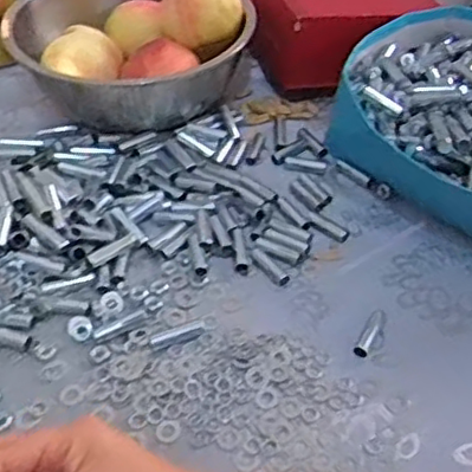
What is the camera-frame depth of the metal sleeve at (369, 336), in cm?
54.0
